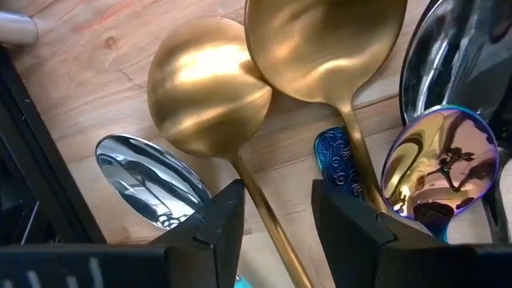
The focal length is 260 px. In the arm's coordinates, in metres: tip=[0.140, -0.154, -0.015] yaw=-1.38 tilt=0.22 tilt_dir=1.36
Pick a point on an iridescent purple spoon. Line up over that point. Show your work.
Iridescent purple spoon: pixel (437, 163)
Going straight down, the gripper lands at: (281, 190)
Offset right in the picture ≈ 0.054 m
Offset up in the picture ≈ 0.018 m
Picture right, in the arm's axes = (cos(yaw), sin(yaw)) = (cos(-1.38), sin(-1.38)) = (0.190, -0.982)
Picture up, in the arm's axes = (-sin(yaw), cos(yaw)) = (0.982, 0.190)
Move = offset right * picture right + offset up * picture up = 0.054 * (0.190, -0.982) + 0.018 * (0.982, 0.190) = (0.028, -0.050) m
Target = tip + move = (0.140, -0.154) + (0.028, -0.050) = (0.168, -0.204) m
Distance to move = sqrt(0.028^2 + (-0.050)^2) = 0.057 m
Lined up already (within 0.02 m)? 0.057 >= 0.02, so no
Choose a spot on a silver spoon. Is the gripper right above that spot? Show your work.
Silver spoon: pixel (148, 180)
Going straight down, the gripper lands at: (281, 190)
Offset right in the picture ≈ -0.059 m
Offset up in the picture ≈ 0.003 m
Picture right, in the arm's axes = (cos(yaw), sin(yaw)) = (cos(-1.38), sin(-1.38)) = (0.190, -0.982)
Picture up, in the arm's axes = (-sin(yaw), cos(yaw)) = (0.982, 0.190)
Move = offset right * picture right + offset up * picture up = -0.059 * (0.190, -0.982) + 0.003 * (0.982, 0.190) = (-0.008, 0.059) m
Target = tip + move = (0.140, -0.154) + (-0.008, 0.059) = (0.132, -0.095) m
Distance to move = sqrt((-0.008)^2 + 0.059^2) = 0.060 m
Lined up (within 0.02 m)? 0.060 >= 0.02, so no
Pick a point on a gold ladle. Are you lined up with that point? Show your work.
Gold ladle: pixel (210, 88)
Going straight down, the gripper lands at: (281, 190)
Offset right in the picture ≈ -0.024 m
Offset up in the picture ≈ 0.043 m
Picture right, in the arm's axes = (cos(yaw), sin(yaw)) = (cos(-1.38), sin(-1.38)) = (0.190, -0.982)
Picture up, in the arm's axes = (-sin(yaw), cos(yaw)) = (0.982, 0.190)
Move = offset right * picture right + offset up * picture up = -0.024 * (0.190, -0.982) + 0.043 * (0.982, 0.190) = (0.038, 0.032) m
Target = tip + move = (0.140, -0.154) + (0.038, 0.032) = (0.178, -0.122) m
Distance to move = sqrt(0.038^2 + 0.032^2) = 0.050 m
Lined up (within 0.02 m)? 0.050 >= 0.02, so no
